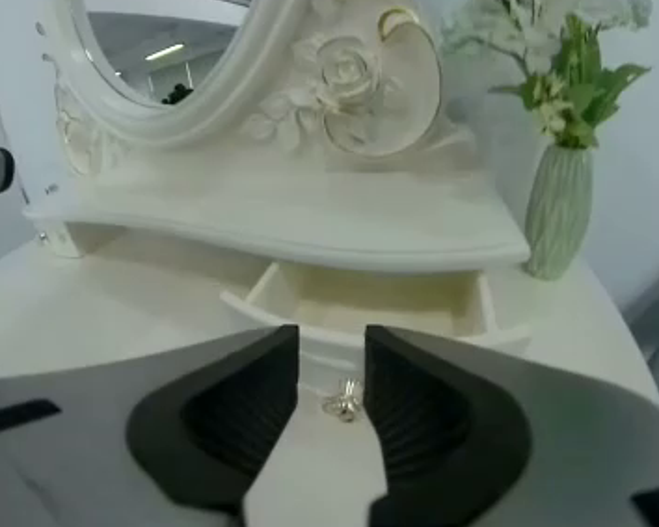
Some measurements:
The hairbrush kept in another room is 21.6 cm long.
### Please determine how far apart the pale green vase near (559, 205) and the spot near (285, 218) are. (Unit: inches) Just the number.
9.0

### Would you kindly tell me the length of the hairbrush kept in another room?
21.6 cm.

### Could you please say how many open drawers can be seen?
One open drawer.

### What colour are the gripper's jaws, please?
The gripper's jaws are black.

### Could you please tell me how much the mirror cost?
I can't tell from the photo.

